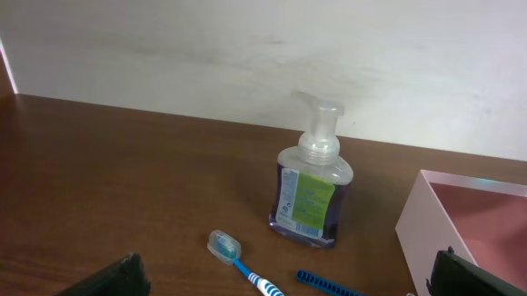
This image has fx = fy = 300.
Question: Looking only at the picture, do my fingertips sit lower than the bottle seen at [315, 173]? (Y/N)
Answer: Y

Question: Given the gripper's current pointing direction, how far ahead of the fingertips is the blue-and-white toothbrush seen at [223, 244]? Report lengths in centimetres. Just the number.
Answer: 16.3

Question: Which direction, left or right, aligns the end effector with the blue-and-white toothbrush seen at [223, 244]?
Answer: left

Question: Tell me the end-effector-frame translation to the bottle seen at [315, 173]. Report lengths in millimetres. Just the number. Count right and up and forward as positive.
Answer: 24, -64, 186

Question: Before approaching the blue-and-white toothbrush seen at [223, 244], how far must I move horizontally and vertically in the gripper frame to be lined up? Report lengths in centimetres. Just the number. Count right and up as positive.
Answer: -7.0, -13.4

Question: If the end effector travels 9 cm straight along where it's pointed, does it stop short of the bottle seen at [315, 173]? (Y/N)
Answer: Y

